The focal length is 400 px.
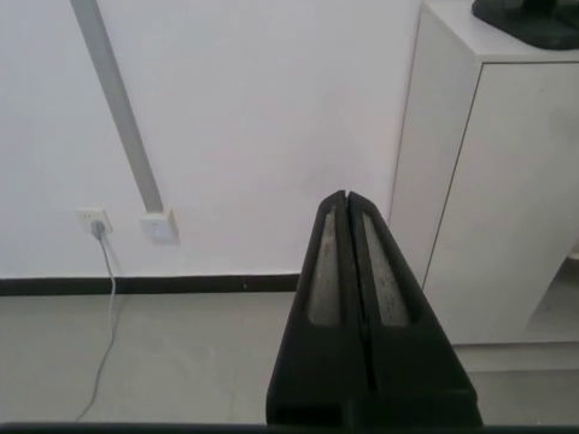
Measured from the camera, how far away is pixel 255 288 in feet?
3.799

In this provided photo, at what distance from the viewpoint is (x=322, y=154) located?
891 mm

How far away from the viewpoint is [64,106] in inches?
32.69

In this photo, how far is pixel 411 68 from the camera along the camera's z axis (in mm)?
765

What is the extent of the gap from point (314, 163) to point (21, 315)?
36.54 inches

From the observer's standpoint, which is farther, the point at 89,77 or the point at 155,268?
the point at 155,268

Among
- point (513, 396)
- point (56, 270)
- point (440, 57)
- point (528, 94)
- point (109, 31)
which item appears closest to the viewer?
point (528, 94)

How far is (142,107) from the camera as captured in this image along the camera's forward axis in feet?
2.724

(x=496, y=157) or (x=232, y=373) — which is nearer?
(x=496, y=157)

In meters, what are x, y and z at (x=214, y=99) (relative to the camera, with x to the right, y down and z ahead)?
(-0.154, -0.240, 0.816)

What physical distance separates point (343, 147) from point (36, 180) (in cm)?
70.9

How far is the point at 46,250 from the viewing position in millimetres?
1076

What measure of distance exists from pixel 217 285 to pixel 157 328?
19.6cm

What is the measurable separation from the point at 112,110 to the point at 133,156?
0.105 meters

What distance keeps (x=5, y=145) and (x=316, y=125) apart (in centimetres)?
67.6

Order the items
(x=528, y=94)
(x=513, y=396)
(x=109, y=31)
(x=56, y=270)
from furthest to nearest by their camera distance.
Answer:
1. (x=56, y=270)
2. (x=513, y=396)
3. (x=109, y=31)
4. (x=528, y=94)

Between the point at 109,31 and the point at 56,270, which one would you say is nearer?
the point at 109,31

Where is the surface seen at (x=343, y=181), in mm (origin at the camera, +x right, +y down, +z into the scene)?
(127, -84, 933)

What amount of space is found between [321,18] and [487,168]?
409 millimetres

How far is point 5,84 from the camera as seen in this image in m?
0.805

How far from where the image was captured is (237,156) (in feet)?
2.934

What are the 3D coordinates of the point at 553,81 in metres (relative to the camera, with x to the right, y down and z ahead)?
(0.339, -0.175, 0.485)

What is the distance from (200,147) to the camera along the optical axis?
2.897 ft
